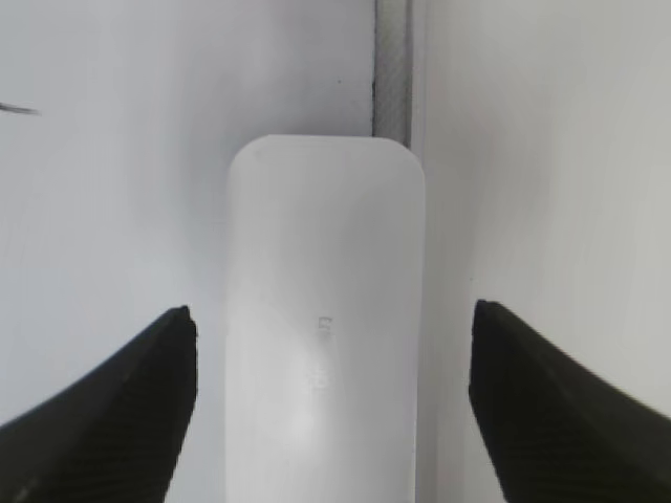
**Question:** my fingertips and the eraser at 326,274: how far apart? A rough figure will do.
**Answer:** 4 centimetres

